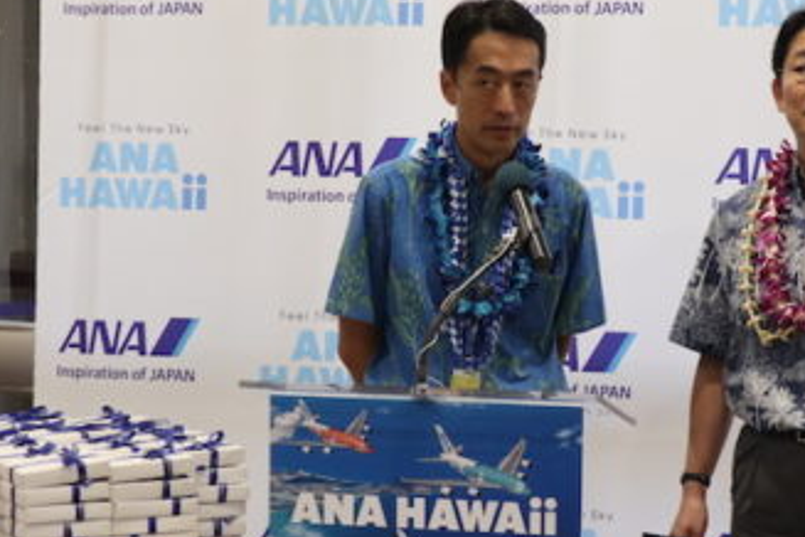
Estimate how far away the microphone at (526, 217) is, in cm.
312.9
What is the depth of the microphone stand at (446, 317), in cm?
316.4
